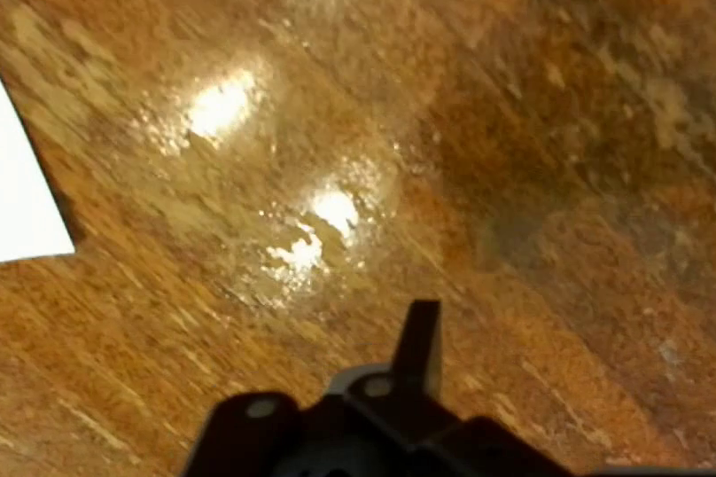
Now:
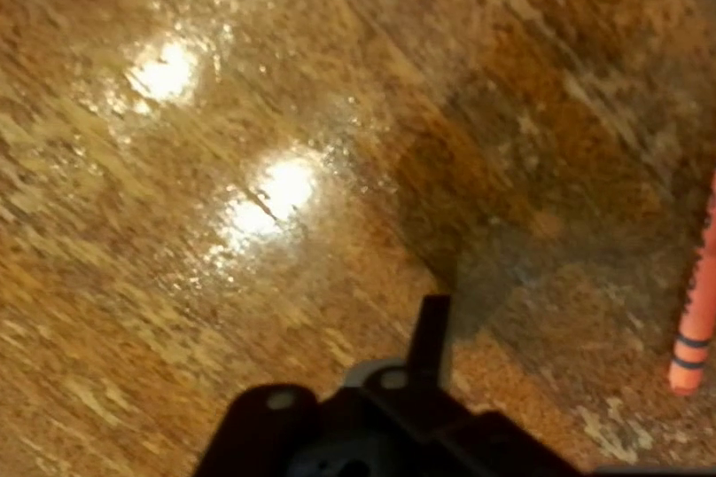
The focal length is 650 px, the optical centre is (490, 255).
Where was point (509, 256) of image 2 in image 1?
[656, 339]
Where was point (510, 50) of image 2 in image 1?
[674, 181]
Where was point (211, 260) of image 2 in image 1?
hidden
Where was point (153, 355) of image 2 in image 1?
hidden
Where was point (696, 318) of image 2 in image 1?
out of view
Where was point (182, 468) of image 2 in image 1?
out of view
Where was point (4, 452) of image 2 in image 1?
out of view
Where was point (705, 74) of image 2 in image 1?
out of view
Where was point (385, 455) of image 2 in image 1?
on the gripper
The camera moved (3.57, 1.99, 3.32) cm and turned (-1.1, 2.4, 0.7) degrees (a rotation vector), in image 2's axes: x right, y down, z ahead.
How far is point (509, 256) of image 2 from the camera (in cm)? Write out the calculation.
In image 1: (656, 339)
Lens distortion: small
Corrected for the turn = (656, 339) rotated by (1.1, -2.4, -0.7) degrees = (628, 324)
Disparity in x = 628 − 509 = 119 px
Pixels from centre = 628 − 490 = 138 px
Depth = (focal length × move right − pixels from centre × move ahead) / disparity = (650 × 3.57 − 138 × 3.32) / 119 = (2320.5 − 458.16) / 119 = 1862.34 / 119 = 15.6 cm
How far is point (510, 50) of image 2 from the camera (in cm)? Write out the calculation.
In image 1: (674, 181)
Lens distortion: small
Corrected for the turn = (674, 181) rotated by (1.1, -2.4, -0.7) degrees = (644, 167)
Disparity in x = 644 − 510 = 134 px
Pixels from centre = 644 − 490 = 154 px
Depth = (focal length × move right − pixels from centre × move ahead) / disparity = (650 × 3.57 − 154 × 3.32) / 134 = (2320.5 − 511.28) / 134 = 1809.22 / 134 = 13.5 cm
